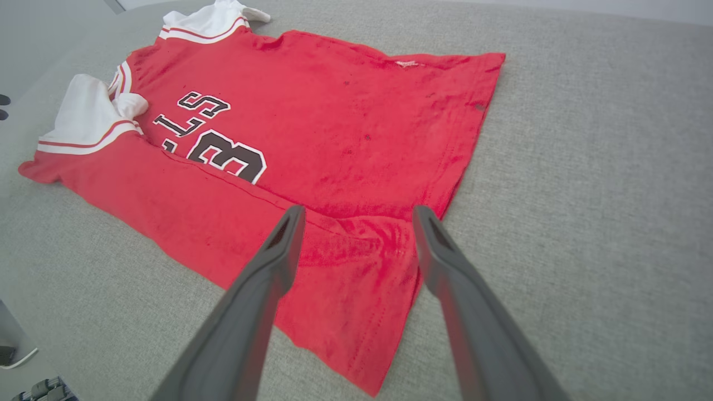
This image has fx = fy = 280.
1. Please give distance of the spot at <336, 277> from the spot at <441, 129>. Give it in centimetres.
Straight-line distance, the spot at <336, 277> to the spot at <441, 129>: 13.1 centimetres.
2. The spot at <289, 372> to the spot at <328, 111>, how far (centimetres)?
The spot at <289, 372> and the spot at <328, 111> are 19.4 centimetres apart.
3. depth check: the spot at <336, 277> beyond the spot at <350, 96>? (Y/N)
N
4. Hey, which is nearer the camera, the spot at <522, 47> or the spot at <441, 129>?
Comparing the spot at <522, 47> and the spot at <441, 129>, the smaller distance from the camera belongs to the spot at <441, 129>.
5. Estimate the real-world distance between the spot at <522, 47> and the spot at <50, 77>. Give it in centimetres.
The spot at <50, 77> lies at a distance from the spot at <522, 47> of about 70.7 centimetres.
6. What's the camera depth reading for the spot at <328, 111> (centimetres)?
Relative to the camera, the spot at <328, 111> sits at a depth of 23.4 centimetres.
